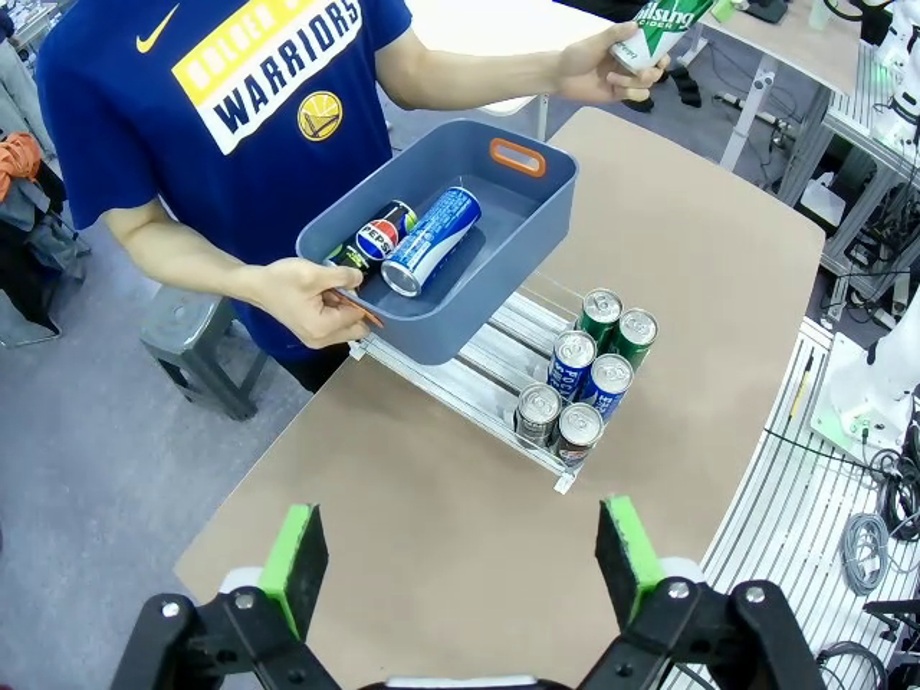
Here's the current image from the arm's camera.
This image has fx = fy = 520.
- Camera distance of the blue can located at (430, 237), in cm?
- 53.0 cm
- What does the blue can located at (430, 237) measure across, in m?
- 0.046 m
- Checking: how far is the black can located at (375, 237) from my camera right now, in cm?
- 53.9 cm
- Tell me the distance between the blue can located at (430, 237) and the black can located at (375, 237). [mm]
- 60 mm
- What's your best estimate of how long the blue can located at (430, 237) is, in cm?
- 13.7 cm
